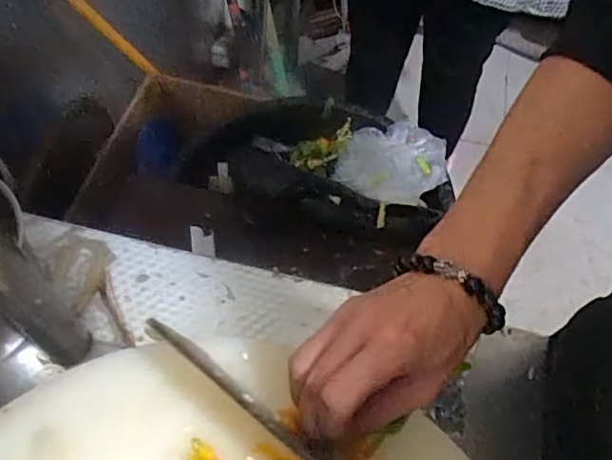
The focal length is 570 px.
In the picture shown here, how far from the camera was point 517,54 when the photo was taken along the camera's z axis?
72.94 inches

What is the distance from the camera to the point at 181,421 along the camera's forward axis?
37.4cm

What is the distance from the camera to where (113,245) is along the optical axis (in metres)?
0.570

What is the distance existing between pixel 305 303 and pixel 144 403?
20.3cm

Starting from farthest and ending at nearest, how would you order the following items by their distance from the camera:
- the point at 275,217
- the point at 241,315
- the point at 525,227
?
the point at 275,217 → the point at 241,315 → the point at 525,227

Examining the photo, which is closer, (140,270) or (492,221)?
(492,221)

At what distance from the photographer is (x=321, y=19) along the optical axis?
1.936m

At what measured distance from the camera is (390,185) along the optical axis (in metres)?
0.839

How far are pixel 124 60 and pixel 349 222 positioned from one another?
0.535m

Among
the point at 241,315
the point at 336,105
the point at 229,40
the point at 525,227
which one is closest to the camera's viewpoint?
the point at 525,227

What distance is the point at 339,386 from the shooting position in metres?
0.313

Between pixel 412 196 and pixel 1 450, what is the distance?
61.5 centimetres

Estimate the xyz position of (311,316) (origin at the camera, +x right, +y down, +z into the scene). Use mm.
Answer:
(5, 82, 537)

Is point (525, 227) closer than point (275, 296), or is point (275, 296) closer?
point (525, 227)

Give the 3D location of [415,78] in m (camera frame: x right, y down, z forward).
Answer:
(0.306, -0.422, 1.589)

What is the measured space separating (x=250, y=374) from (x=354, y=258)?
0.415 m

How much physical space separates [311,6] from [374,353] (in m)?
1.729

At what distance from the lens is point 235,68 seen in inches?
68.72

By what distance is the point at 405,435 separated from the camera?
38.5 centimetres

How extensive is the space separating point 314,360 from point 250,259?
457mm

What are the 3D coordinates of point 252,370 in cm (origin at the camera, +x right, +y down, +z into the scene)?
(-3.7, 9.6, 39.2)

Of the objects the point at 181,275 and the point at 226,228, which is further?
the point at 226,228

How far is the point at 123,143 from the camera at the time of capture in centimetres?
99.8
